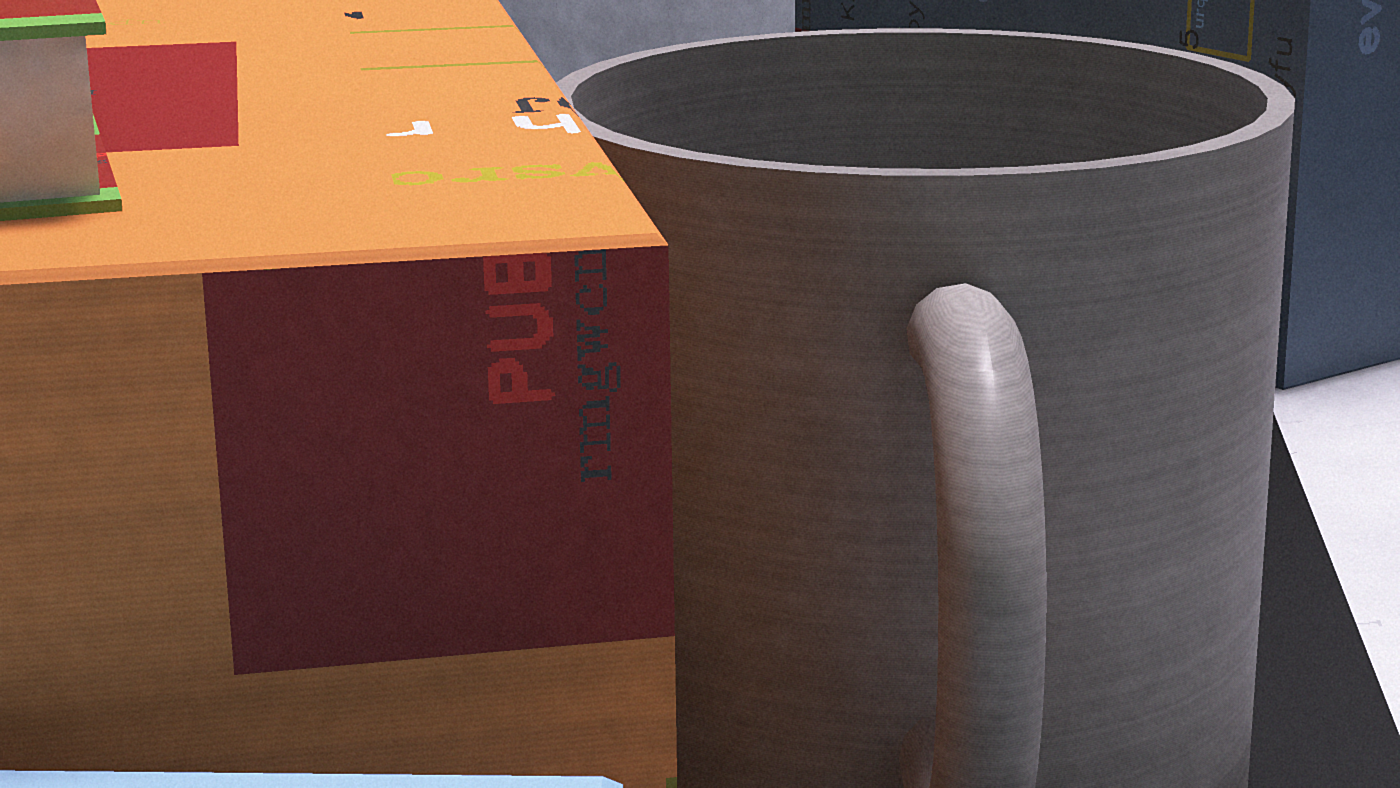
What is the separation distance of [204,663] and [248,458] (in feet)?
0.06

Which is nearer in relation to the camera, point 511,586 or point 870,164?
point 511,586

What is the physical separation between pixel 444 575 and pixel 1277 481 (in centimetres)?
23.8

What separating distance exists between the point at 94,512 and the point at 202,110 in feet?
0.20

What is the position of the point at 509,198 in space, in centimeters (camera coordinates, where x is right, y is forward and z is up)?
(-1.5, 18.9, 1.6)

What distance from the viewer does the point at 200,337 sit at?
17.3cm

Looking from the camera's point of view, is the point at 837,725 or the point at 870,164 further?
the point at 870,164

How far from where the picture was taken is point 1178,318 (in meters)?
0.25

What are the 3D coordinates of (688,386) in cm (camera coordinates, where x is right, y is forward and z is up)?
(-0.1, 25.1, 0.1)

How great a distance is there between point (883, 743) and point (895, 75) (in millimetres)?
100

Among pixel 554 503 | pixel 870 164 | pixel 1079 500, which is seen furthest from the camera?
pixel 870 164

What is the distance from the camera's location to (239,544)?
0.18 m

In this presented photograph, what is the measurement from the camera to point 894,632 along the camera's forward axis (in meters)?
0.25

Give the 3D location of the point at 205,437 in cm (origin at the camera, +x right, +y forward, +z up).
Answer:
(-3.7, 17.6, -0.3)

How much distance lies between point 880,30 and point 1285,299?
14.6 centimetres

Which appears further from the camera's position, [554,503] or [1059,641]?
[1059,641]

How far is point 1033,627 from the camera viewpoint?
212 millimetres

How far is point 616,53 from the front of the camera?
11.694 ft

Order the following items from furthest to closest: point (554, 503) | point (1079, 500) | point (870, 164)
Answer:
1. point (870, 164)
2. point (1079, 500)
3. point (554, 503)

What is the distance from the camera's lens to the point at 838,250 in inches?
9.40

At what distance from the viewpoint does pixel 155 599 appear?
17.9cm

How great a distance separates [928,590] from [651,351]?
0.08 meters

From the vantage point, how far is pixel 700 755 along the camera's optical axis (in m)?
0.26
